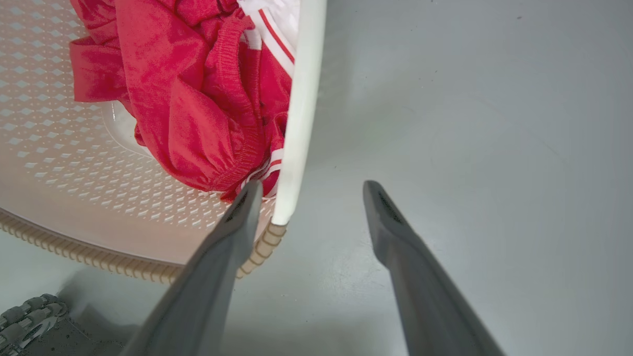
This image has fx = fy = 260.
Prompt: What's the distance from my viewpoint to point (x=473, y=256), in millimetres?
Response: About 306 millimeters.

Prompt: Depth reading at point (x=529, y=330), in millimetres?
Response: About 328 millimeters.

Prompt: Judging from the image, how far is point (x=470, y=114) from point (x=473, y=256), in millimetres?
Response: About 165 millimeters.

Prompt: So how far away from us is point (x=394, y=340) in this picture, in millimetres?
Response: About 364 millimeters.

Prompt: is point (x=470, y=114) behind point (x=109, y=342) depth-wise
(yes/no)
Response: No.

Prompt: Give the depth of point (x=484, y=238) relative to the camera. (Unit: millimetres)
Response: About 297 millimeters.

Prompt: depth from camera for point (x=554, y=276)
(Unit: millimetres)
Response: About 301 millimeters.

